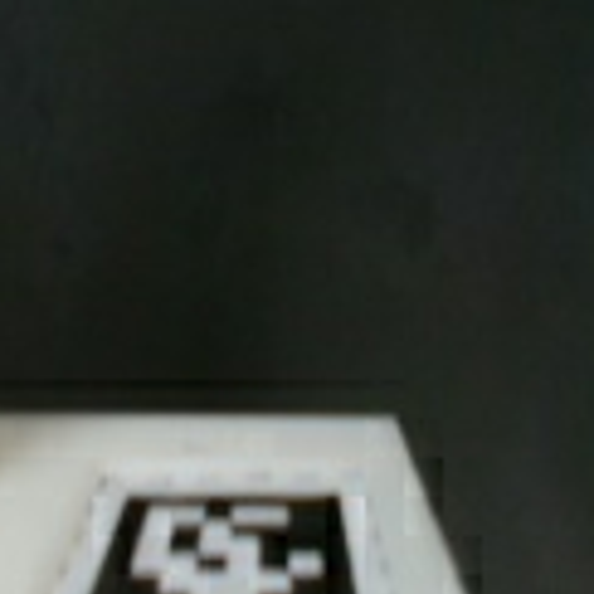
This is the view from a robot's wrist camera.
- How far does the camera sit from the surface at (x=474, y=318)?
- Roughly 13.4 centimetres
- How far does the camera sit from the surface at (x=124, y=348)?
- Roughly 13.2 centimetres
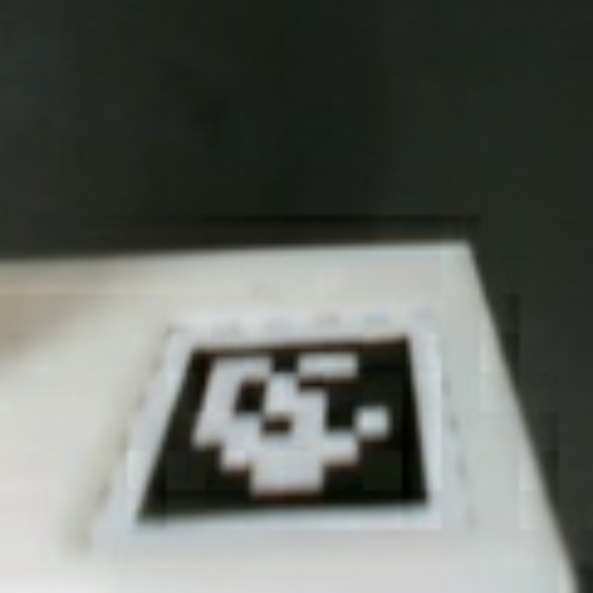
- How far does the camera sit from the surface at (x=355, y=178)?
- Roughly 14.6 centimetres
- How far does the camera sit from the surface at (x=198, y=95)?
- Roughly 14.6 centimetres
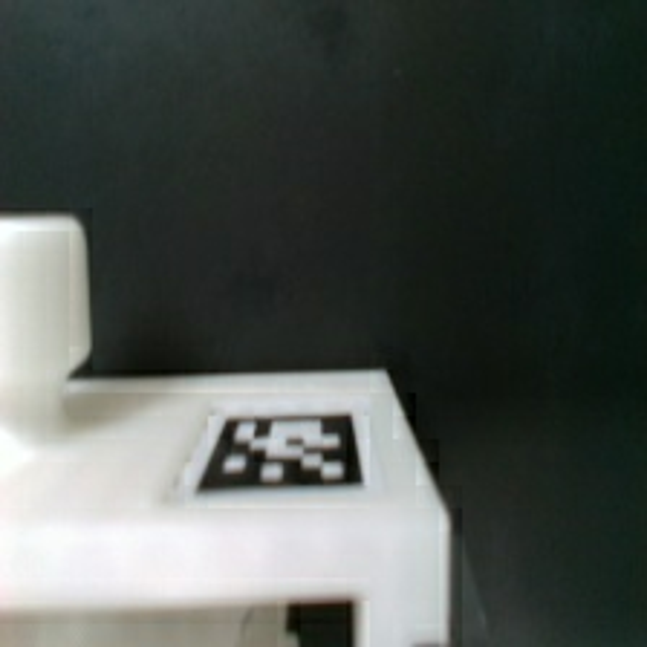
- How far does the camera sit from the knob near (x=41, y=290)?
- Roughly 6.7 centimetres
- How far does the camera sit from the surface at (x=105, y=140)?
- Roughly 8.7 centimetres
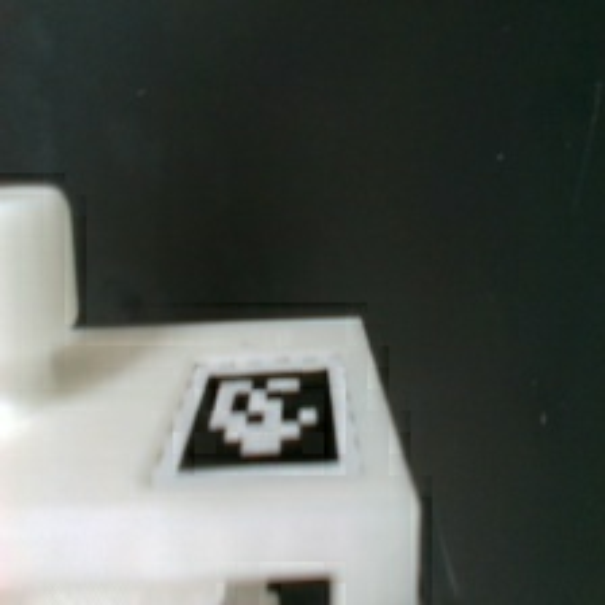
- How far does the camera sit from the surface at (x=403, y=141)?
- Roughly 14.4 centimetres
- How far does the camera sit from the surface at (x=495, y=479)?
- Roughly 16.9 centimetres
